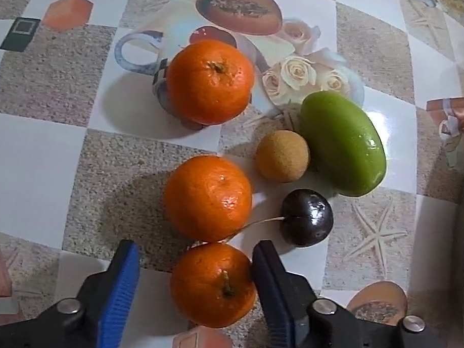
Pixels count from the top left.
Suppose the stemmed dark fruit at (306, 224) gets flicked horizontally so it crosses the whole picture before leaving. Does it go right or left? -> Left
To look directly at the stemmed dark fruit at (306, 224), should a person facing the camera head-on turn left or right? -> Left
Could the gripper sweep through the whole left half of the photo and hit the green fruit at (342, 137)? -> No
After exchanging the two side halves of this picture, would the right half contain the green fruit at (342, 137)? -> No
